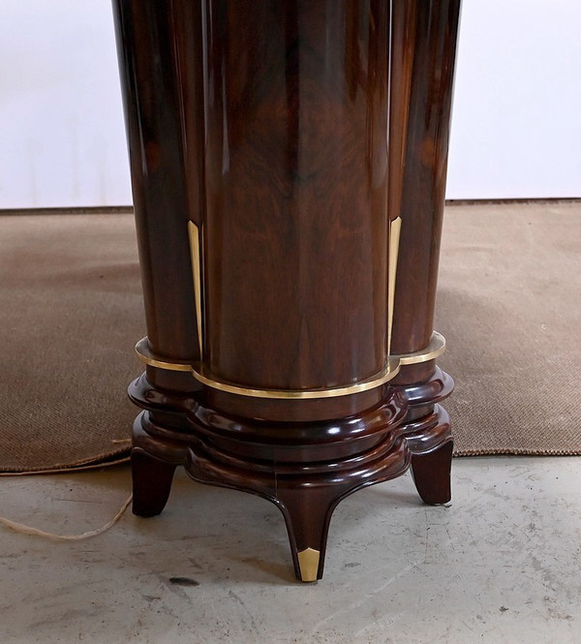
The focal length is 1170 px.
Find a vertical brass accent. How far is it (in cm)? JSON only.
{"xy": [392, 274], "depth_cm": 144.2}
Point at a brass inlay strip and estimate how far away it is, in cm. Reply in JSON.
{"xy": [295, 395], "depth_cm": 136.9}
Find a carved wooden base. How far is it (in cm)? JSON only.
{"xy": [291, 457], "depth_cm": 139.6}
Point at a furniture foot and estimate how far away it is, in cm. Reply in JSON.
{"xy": [307, 527], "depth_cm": 139.5}
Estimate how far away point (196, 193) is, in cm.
138.4
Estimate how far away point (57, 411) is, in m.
1.870
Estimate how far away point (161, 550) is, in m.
1.482
